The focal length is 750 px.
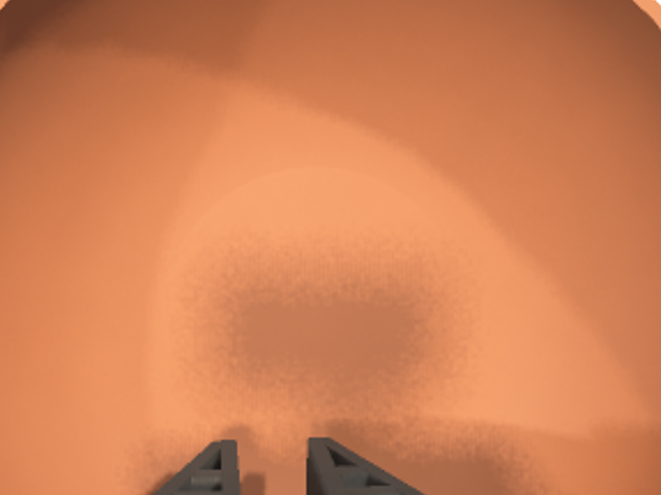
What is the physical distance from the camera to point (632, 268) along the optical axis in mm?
146

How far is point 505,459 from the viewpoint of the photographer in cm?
16.0

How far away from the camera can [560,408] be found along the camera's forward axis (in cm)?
15.7

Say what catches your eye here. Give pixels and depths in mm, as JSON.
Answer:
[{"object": "bowl", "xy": [309, 240], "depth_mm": 153}]

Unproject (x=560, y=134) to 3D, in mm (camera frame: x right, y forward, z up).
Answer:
(46, 144, 22)

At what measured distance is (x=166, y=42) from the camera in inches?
5.13

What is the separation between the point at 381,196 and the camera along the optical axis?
6.06 inches

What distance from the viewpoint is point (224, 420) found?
15.7 cm

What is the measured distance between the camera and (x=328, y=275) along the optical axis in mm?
155

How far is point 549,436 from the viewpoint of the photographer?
0.517ft
